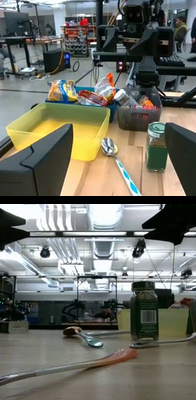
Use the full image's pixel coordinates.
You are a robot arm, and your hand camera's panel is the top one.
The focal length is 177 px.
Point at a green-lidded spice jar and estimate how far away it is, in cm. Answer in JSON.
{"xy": [156, 146], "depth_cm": 36.8}
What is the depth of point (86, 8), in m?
5.101
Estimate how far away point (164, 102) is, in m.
0.716
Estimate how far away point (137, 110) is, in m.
0.526
